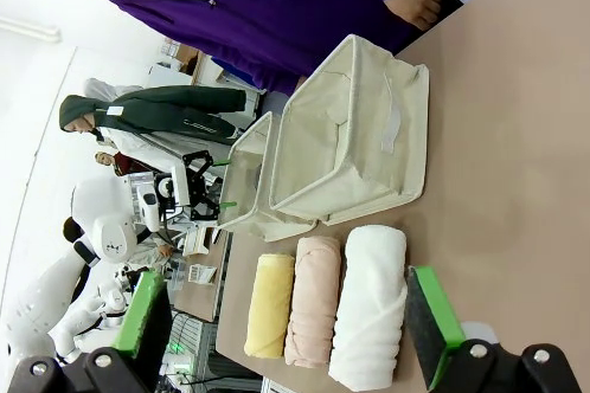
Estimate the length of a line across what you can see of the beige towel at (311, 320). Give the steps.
Physical size ≈ 21.1 cm
Endpoints: (306, 366), (322, 236)
Size in the image = sqrt((322 - 306)^2 + (366 - 236)^2) = 131 px
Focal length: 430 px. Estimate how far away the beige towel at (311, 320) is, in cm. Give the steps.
Depth = focal length * physical size / size in the image = 430 * 21.1 / 131 = 69.3 cm
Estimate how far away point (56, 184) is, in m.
5.03
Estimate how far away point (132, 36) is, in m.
4.78
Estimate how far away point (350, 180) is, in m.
0.55
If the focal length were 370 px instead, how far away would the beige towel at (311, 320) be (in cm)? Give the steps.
Depth = focal length * physical size / size in the image = 370 * 21.1 / 131 = 59.6 cm
